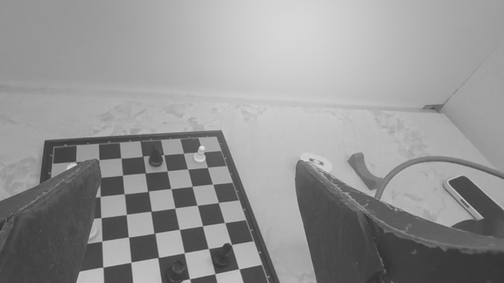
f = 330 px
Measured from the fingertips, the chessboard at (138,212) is 37.6 cm away.
